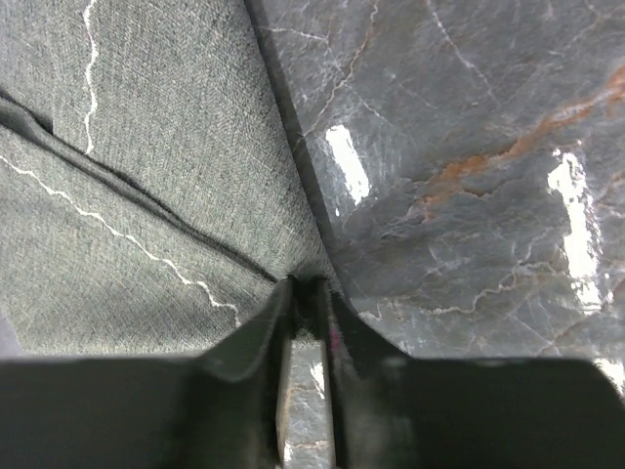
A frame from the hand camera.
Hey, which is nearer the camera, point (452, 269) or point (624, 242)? point (624, 242)
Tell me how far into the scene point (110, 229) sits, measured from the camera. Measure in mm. 178
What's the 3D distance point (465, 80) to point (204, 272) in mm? 120
